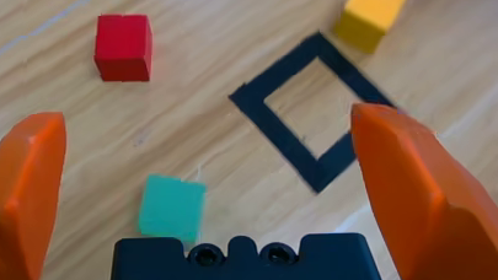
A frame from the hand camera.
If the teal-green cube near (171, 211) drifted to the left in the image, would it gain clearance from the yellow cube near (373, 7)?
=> yes
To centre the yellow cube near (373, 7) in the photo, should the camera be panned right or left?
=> right
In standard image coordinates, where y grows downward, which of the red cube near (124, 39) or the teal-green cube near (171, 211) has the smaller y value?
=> the red cube
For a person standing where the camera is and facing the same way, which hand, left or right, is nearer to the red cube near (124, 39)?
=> left
